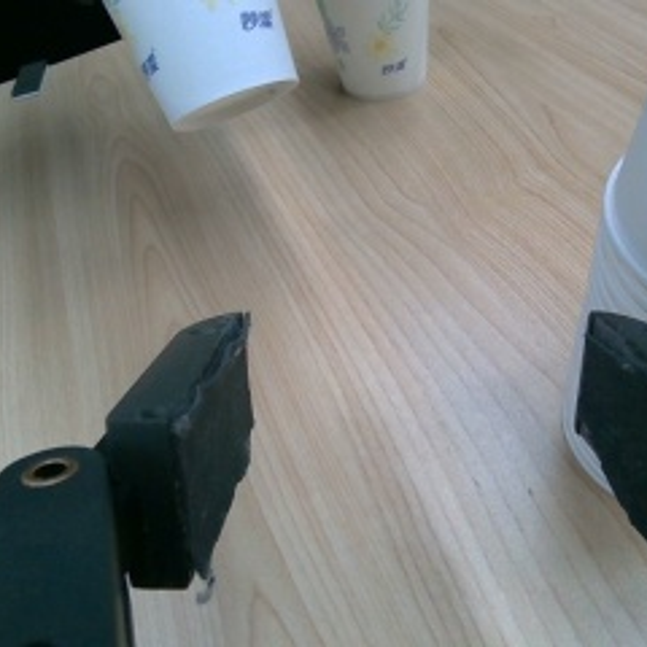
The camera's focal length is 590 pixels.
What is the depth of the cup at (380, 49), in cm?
33.5
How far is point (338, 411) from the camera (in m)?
0.223
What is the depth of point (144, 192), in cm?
33.0
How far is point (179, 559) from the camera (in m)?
0.072
